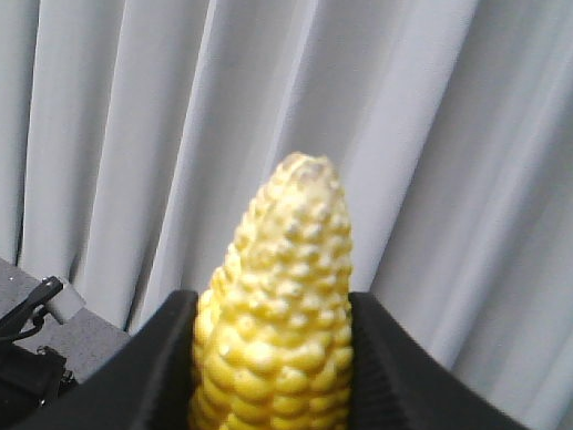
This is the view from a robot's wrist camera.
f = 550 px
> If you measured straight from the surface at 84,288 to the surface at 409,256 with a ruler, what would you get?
Approx. 52.5 centimeters
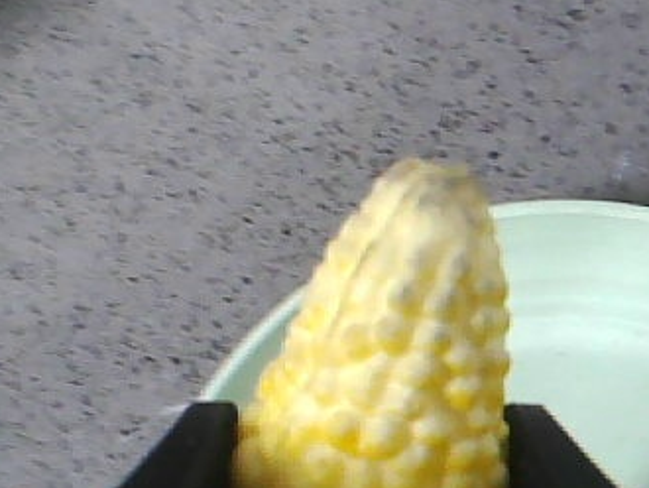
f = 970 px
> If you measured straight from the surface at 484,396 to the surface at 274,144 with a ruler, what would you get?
Approx. 16.4 centimeters
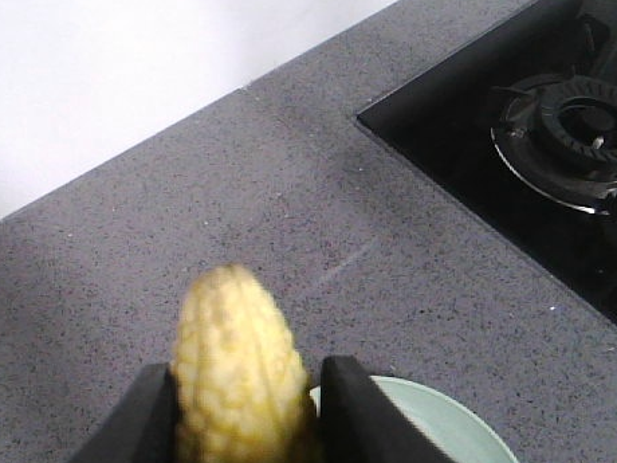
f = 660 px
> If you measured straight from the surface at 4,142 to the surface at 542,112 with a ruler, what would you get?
Approx. 46.9 centimeters
